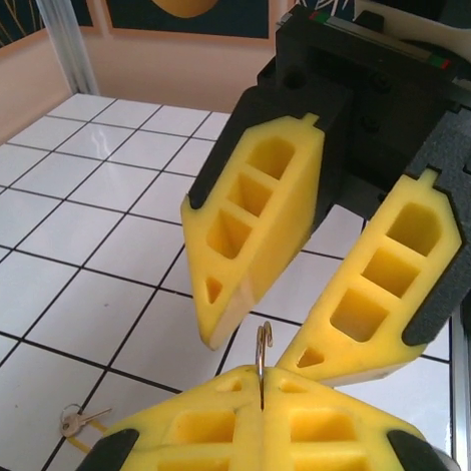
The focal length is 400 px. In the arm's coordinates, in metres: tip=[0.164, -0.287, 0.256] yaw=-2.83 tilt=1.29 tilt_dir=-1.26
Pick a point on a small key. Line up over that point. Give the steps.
Small key: at (73, 421)
Spot straight below the gripper: below the image
Gap right in the image ~ -0.160 m
Gap up in the image ~ 0.095 m
Image right, in the arm's axes = (cos(yaw), sin(yaw)) = (cos(-2.83), sin(-2.83)) = (-0.952, -0.307)
Image up, in the arm's axes = (-sin(yaw), cos(yaw)) = (0.307, -0.952)
Move = gap right * image right + gap up * image up = -0.160 * (-0.952, -0.307) + 0.095 * (0.307, -0.952) = (0.181, -0.041) m
Goal = tip + move = (0.164, -0.287) + (0.181, -0.041) = (0.345, -0.328) m
Distance to move = sqrt(0.181**2 + (-0.041)**2) = 0.186 m
Lined up before the move (within 0.02 m)? 0.186 >= 0.02, so no
